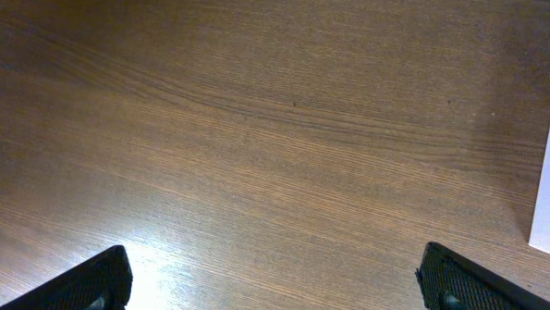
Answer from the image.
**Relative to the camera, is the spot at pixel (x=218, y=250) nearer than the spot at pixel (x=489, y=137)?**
No

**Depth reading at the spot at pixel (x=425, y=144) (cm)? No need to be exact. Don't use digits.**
Thirty centimetres

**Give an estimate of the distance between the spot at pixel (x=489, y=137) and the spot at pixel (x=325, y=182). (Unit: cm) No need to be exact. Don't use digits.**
Sixteen centimetres

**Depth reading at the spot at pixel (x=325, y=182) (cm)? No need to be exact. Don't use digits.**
Thirty-two centimetres

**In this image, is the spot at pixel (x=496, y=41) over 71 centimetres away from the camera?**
No

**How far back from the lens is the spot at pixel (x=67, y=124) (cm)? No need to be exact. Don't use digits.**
Forty centimetres

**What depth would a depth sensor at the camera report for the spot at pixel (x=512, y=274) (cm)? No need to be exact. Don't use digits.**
Twenty-eight centimetres

